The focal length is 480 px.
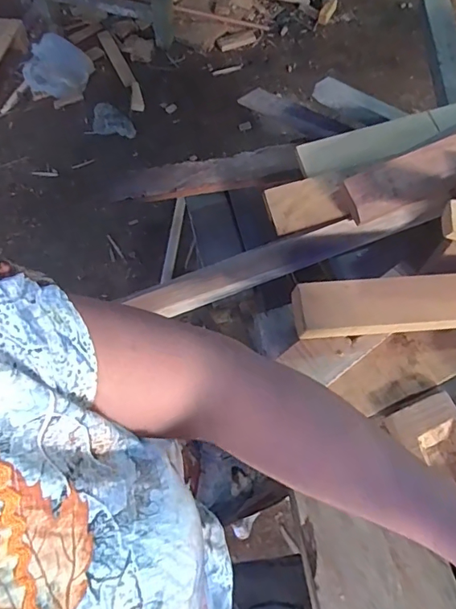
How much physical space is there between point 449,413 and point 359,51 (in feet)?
5.899

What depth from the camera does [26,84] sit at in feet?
5.312

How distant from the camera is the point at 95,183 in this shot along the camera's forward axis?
1469mm

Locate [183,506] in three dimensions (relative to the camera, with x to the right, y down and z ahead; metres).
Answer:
(-0.023, 0.101, 0.259)

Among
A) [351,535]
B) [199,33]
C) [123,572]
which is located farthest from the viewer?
[199,33]

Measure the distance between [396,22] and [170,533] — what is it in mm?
2202

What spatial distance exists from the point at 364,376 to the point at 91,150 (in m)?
1.386

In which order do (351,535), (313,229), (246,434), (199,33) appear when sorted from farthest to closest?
1. (199,33)
2. (313,229)
3. (351,535)
4. (246,434)

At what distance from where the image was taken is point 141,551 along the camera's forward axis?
8.93 inches

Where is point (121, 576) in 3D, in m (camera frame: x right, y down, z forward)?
(-0.046, 0.112, 0.217)

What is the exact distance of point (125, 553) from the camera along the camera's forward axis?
221 mm

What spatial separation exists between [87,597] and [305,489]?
0.568ft

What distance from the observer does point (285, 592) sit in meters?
0.533

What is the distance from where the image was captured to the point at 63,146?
1.586 m

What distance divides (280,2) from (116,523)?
226.9 centimetres

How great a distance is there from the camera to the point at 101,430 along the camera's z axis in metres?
0.235

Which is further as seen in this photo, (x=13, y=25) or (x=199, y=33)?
(x=199, y=33)

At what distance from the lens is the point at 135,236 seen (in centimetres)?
144.0

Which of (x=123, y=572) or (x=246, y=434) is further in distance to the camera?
(x=246, y=434)

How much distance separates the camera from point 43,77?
1.633m

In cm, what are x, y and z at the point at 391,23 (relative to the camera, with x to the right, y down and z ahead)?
(68.4, -117.8, 188.3)

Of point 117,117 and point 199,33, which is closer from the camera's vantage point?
point 117,117

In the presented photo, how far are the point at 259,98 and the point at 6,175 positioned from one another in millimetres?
1191
